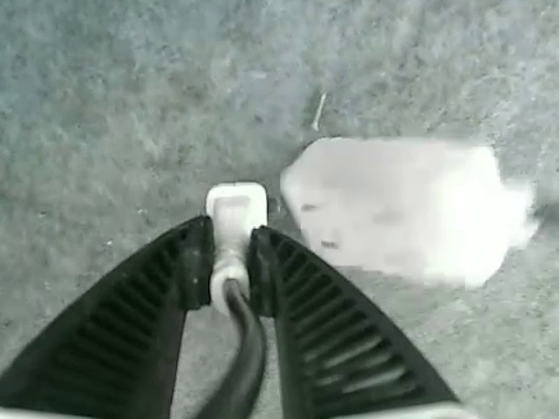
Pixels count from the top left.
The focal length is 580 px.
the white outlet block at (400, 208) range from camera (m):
0.17
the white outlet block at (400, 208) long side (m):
0.08
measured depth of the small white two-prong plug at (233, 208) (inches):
6
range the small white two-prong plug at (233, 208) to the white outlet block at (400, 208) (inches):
2
